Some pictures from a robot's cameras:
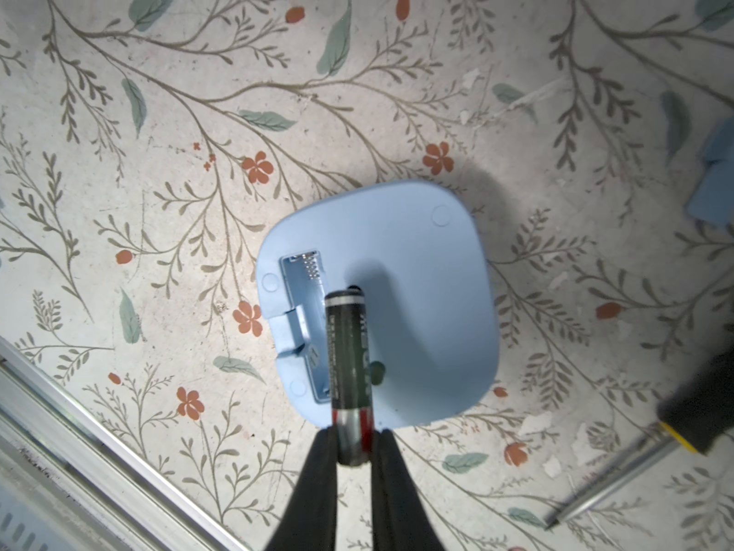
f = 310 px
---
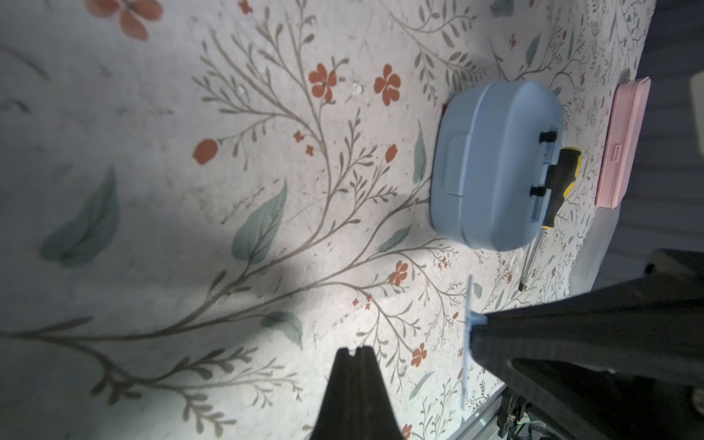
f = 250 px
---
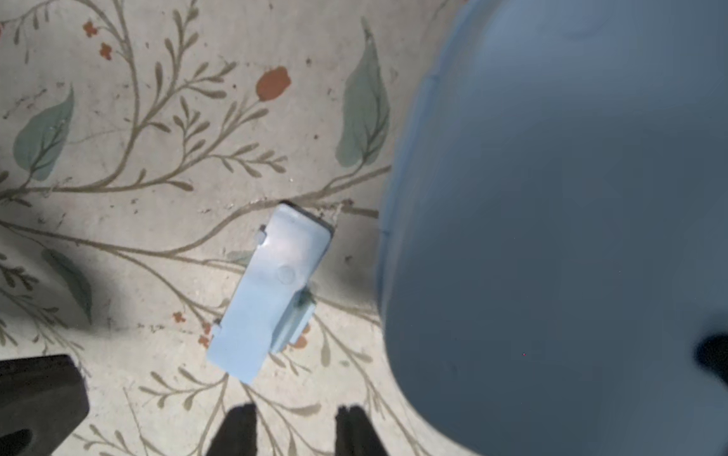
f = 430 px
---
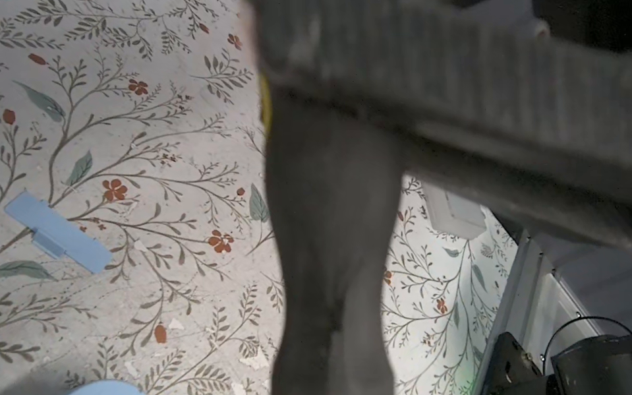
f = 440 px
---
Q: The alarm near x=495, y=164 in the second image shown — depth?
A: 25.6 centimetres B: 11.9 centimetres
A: B
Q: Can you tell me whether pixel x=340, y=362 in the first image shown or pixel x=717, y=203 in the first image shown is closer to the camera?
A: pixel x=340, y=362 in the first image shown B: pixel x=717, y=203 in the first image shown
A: A
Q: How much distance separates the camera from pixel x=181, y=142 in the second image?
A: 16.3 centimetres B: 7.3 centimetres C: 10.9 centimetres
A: B
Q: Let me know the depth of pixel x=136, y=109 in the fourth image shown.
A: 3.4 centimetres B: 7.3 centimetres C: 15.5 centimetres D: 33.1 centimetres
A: D
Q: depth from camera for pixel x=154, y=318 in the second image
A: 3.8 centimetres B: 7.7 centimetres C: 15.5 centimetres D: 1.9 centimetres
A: B
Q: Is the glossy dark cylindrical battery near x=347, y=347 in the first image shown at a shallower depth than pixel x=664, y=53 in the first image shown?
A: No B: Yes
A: B
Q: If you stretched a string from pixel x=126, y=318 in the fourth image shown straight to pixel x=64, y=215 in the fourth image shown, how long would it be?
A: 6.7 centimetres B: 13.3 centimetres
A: A
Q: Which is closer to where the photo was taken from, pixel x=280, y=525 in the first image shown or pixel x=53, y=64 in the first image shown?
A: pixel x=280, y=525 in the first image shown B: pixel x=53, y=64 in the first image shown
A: A
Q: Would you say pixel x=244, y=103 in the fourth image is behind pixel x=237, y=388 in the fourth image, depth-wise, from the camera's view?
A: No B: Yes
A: B
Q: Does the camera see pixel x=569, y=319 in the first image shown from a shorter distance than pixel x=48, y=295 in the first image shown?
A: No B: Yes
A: B
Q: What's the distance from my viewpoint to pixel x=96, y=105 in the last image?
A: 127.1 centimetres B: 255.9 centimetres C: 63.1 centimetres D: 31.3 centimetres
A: D
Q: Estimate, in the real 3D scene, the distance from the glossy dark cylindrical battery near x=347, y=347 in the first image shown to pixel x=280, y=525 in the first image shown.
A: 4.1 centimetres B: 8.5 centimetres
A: A
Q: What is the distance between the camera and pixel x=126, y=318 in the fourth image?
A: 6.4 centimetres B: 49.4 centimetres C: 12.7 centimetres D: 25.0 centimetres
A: D
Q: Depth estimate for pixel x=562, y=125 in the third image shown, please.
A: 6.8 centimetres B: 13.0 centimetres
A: A
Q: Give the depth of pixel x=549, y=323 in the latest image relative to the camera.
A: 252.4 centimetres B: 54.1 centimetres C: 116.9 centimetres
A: B
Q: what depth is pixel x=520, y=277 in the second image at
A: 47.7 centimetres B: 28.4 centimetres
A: B
